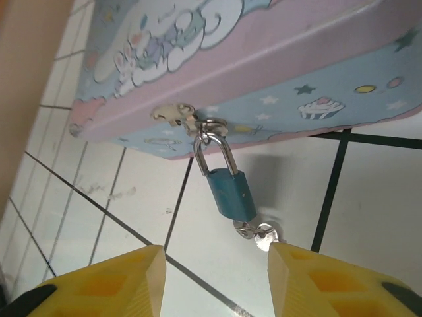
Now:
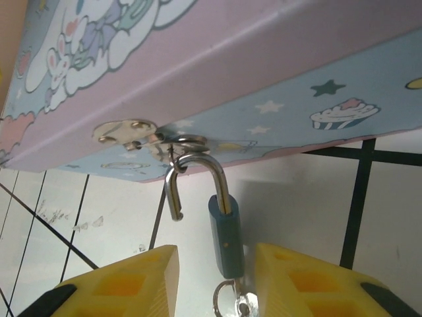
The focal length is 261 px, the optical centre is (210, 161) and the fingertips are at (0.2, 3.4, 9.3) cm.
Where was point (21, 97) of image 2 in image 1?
[90, 85]
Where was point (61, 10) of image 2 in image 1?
[127, 24]
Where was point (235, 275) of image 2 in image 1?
[245, 219]
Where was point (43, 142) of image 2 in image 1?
[115, 117]
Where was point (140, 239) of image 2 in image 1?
[167, 204]
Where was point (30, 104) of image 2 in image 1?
[99, 91]
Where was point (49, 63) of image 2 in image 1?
[116, 62]
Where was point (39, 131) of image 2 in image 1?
[110, 110]
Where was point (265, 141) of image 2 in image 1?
[268, 126]
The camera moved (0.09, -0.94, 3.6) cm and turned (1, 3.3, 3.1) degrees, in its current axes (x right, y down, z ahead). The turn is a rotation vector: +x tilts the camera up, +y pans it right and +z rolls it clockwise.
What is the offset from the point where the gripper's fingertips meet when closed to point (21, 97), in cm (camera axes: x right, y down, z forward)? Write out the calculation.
Match in image 1: (90, 85)
Lens distortion: small
Corrected for the turn = (90, 85) rotated by (-1, -3.3, -3.1) degrees = (68, 95)
Disparity in x = 68 - 21 = 47 px
Pixels from centre = 68 - 210 = -142 px
Depth = (focal length * move right - pixels from centre * move ahead) / disparity = (261 * 0.09 - (-142) * 3.6) / 47 = (23.49 - (-511.2)) / 47 = 534.69 / 47 = 11.4 cm
Right of the camera = (x - centre x) * depth / focal length = (21 - 210) * 11.4 / 261 = -8.3 cm
Down from the camera = (y - centre y) * depth / focal length = (97 - 161) * 11.4 / 261 = -2.8 cm
Offset = (right, down, depth) - fingertips = (-8.3, -2.8, 11.4) - (0.2, 3.4, 9.3) = (-8.5, -6.2, 2.1) cm
Is that point where the fingertips would close? no
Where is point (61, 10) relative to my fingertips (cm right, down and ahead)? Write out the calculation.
Match in image 1: (127, 24)
Lens distortion: small
Corrected for the turn = (127, 24) rotated by (-1, -3.3, -3.1) degrees = (104, 32)
Disparity in x = 104 - 61 = 43 px
Pixels from centre = 104 - 210 = -106 px
Depth = (focal length * move right - pixels from centre * move ahead) / disparity = (261 * 0.09 - (-106) * 3.6) / 43 = (23.49 - (-381.6)) / 43 = 405.09 / 43 = 9.4 cm
Right of the camera = (x - centre x) * depth / focal length = (61 - 210) * 9.4 / 261 = -5.4 cm
Down from the camera = (y - centre y) * depth / focal length = (10 - 161) * 9.4 / 261 = -5.4 cm
Offset = (right, down, depth) - fingertips = (-5.4, -5.4, 9.4) - (0.2, 3.4, 9.3) = (-5.6, -8.8, 0.1) cm
Is that point where the fingertips would close? no
